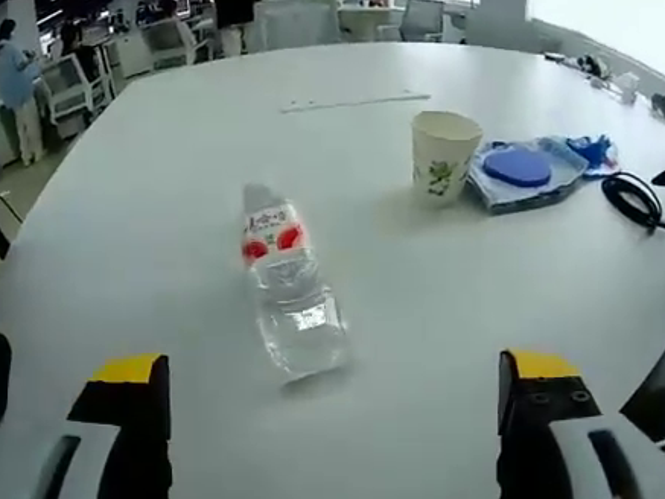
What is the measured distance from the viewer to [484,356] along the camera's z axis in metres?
0.20

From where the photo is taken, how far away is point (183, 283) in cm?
25.5

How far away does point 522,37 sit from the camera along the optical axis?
1982 millimetres

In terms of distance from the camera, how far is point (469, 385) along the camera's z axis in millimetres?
189

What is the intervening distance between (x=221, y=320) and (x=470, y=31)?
3.14 metres

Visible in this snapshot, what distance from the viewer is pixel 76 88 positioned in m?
1.80

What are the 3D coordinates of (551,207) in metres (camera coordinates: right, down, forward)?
(0.257, -0.042, 0.311)

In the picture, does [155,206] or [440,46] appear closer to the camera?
[155,206]

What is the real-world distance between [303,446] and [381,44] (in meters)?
1.12

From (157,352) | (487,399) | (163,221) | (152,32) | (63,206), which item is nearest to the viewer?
(487,399)

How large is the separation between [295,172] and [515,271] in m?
0.26

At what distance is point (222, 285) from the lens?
0.26m

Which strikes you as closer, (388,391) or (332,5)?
(388,391)

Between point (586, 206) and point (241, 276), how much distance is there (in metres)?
0.41

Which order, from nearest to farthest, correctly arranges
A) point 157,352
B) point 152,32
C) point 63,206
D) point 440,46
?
point 157,352 < point 63,206 < point 440,46 < point 152,32

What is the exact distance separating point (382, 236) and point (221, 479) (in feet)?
0.78

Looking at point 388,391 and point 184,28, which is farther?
point 184,28

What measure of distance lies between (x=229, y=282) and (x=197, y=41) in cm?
307.5

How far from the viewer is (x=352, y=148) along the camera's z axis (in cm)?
40.4

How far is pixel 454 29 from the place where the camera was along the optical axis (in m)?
2.52

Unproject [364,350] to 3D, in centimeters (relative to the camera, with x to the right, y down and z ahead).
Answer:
(2.2, 7.0, 21.4)

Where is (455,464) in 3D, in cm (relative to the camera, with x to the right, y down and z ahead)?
(7.3, 13.3, 15.2)

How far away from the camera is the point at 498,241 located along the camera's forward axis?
0.28m
